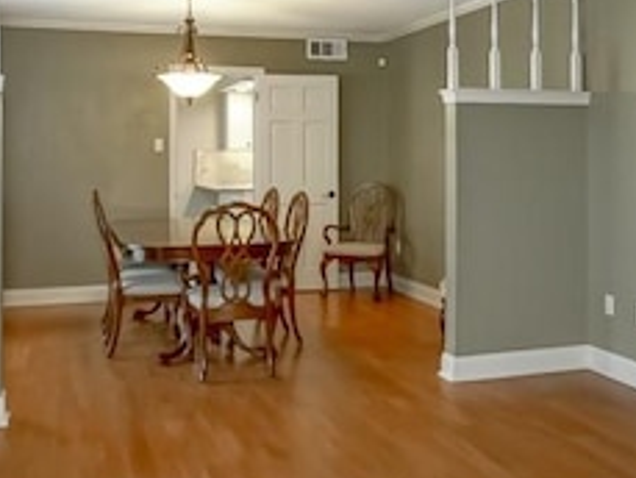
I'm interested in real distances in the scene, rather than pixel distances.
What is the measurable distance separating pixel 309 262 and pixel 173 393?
3.50m

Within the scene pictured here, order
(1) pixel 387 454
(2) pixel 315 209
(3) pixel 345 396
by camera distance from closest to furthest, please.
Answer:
1. (1) pixel 387 454
2. (3) pixel 345 396
3. (2) pixel 315 209

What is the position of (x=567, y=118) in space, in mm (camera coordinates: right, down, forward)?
(1524, -740, 5230)

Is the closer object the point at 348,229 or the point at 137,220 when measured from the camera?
the point at 137,220

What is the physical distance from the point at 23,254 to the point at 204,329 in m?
3.04

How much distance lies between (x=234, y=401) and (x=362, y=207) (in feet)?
12.5

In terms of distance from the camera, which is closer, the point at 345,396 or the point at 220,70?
the point at 345,396

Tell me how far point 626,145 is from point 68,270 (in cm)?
485

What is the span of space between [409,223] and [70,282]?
298 cm

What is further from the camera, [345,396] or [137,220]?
[137,220]

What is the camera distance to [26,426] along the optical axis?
4466 millimetres

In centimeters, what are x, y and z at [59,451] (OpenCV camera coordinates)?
(-113, 92, 411)

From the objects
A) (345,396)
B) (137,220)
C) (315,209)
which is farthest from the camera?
(315,209)

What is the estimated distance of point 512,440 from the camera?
4155 mm

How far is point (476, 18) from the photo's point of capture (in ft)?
21.7

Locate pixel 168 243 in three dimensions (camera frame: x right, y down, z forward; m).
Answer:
(-0.93, 0.01, 5.66)

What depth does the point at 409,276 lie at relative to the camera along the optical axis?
316 inches

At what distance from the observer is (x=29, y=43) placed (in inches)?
294

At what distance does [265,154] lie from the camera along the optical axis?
8043 mm

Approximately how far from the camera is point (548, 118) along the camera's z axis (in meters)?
5.19

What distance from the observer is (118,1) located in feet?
21.5

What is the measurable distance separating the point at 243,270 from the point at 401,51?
3.50 m

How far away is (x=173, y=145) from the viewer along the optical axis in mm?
7864
